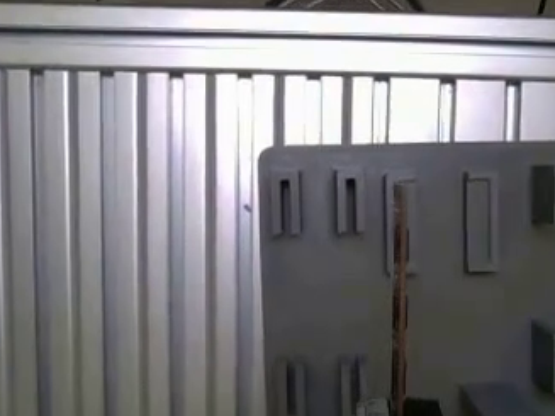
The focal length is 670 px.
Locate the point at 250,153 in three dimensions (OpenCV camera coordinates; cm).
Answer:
(-1.5, -3.2, 39.9)

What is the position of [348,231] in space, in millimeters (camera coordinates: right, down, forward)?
(42, 14, 388)

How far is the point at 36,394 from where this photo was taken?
1.344 ft

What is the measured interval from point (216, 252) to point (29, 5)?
0.175 m

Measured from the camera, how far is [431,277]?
38.8 centimetres

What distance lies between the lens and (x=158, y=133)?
40.0cm

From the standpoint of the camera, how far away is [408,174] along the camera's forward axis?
383 mm

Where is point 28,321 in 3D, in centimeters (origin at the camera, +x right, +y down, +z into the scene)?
(-14.6, 6.7, 40.8)

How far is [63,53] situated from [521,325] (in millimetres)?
312

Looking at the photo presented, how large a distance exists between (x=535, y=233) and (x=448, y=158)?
69 mm

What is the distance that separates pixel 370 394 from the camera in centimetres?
38.9

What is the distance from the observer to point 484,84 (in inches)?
15.34

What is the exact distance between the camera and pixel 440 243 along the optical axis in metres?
0.387

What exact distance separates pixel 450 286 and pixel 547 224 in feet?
0.223

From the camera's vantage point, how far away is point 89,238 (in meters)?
0.404

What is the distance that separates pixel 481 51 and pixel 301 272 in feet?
0.551

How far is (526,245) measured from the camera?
0.385 metres

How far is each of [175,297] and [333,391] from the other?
109 millimetres
